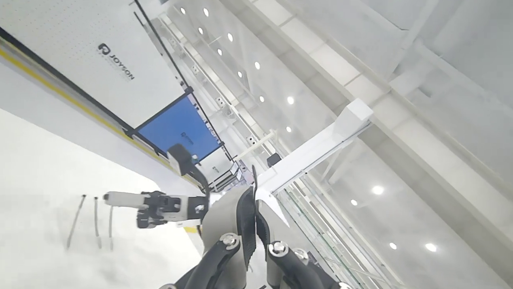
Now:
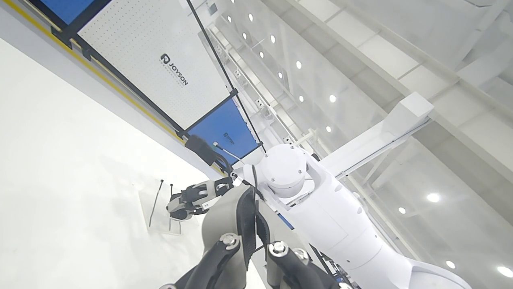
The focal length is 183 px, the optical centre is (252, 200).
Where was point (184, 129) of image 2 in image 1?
[134, 127]
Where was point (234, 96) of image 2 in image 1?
[190, 94]
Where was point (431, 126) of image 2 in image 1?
[372, 129]
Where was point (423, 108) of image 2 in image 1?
[365, 112]
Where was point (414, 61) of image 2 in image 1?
[356, 71]
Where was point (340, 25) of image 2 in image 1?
[292, 31]
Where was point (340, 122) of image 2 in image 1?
[299, 123]
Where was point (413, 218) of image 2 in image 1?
[363, 209]
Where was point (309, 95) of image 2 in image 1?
[269, 95]
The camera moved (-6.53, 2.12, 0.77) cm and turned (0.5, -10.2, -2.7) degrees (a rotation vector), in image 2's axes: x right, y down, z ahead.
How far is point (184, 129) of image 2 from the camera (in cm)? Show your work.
Match in image 1: (134, 127)
Lens distortion: small
With the camera's turn undone = (134, 127) rotated by (-0.5, 10.2, 2.7) degrees = (179, 131)
Disparity in x = 179 - 184 = -5 px, too small to triangulate
Depth by eye: about 243.4 cm
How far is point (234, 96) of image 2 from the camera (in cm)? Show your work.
Match in image 1: (190, 94)
Lens distortion: small
With the camera's turn undone = (190, 94) rotated by (-0.5, 10.2, 2.7) degrees = (230, 98)
Disparity in x = 230 - 234 = -4 px, too small to triangulate
Depth by eye: about 240.3 cm
